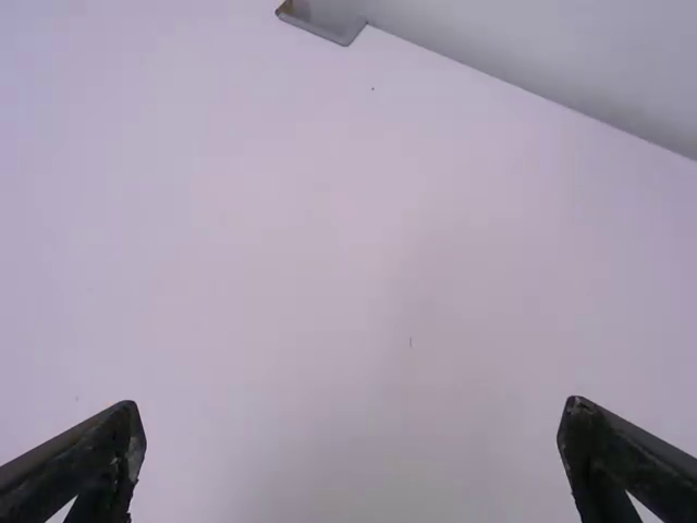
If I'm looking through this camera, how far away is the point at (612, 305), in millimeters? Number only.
235

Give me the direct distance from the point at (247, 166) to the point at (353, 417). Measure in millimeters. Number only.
158

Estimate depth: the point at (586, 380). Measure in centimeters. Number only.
21.6

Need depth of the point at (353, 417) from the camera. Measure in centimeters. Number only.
20.2

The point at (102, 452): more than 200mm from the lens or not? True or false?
false

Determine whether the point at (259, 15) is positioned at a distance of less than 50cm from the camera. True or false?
true

